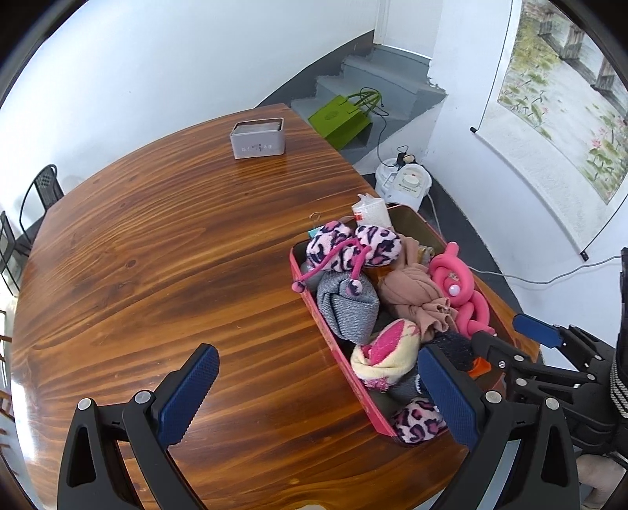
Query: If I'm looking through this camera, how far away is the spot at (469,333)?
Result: approx. 19.1 cm
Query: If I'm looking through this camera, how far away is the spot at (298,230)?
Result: approx. 34.7 cm
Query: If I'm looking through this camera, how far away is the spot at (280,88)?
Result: approx. 142.8 cm
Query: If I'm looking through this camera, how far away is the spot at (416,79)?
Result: approx. 102.1 cm
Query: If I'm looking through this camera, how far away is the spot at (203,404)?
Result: approx. 22.0 cm
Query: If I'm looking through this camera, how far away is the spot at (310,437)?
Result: approx. 20.9 cm
